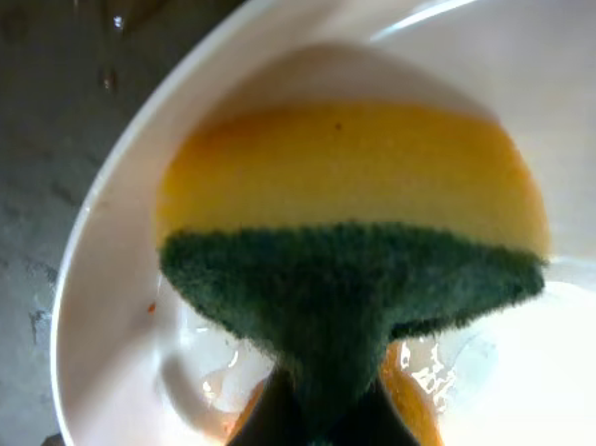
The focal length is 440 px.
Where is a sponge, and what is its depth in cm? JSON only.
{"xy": [352, 234], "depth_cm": 6.6}
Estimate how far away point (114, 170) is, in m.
0.074
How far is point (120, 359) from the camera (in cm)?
9.3
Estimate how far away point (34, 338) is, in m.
0.098
